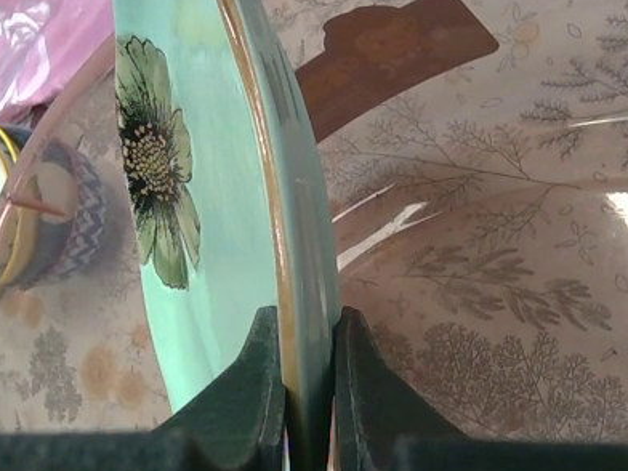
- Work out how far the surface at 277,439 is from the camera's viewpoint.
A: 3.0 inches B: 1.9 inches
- A
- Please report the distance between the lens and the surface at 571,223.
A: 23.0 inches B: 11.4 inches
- B
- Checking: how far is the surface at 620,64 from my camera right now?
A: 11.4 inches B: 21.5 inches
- A
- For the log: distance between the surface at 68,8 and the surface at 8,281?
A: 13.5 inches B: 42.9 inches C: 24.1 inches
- A
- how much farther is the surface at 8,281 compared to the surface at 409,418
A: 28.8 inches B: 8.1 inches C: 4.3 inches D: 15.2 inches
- B
